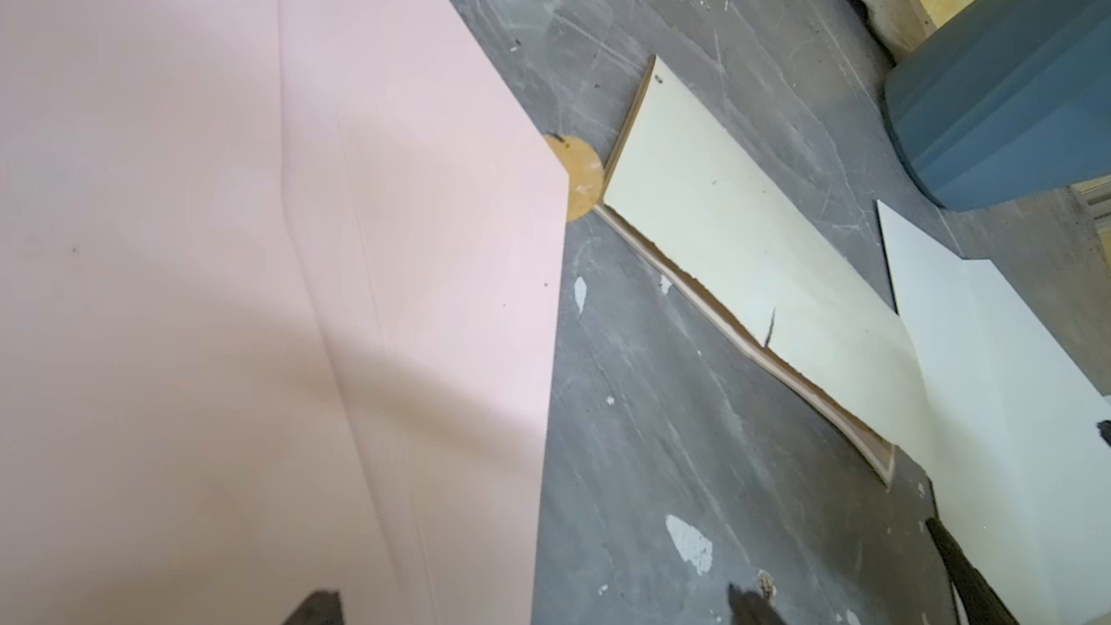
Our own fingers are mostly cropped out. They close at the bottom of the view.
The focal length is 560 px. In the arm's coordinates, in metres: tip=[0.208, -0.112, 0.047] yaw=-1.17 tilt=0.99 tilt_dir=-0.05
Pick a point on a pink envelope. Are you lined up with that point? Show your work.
Pink envelope: at (143, 182)
Where the gripper would land, going straight down: (425, 604)
Error right in the image: about -0.072 m
Error up in the image: about 0.079 m
Image right, in the arm's axes = (cos(yaw), sin(yaw)) = (cos(-1.17), sin(-1.17)) = (0.390, -0.921)
Image up, in the arm's axes = (-sin(yaw), cos(yaw)) = (0.921, 0.390)
Move = error right * image right + error up * image up = -0.072 * (0.390, -0.921) + 0.079 * (0.921, 0.390) = (0.045, 0.097) m
Goal = tip + move = (0.208, -0.112) + (0.045, 0.097) = (0.253, -0.015) m
Length of the move = sqrt(0.045^2 + 0.097^2) = 0.107 m
Lined up (within 0.02 m)? 0.107 >= 0.02, so no
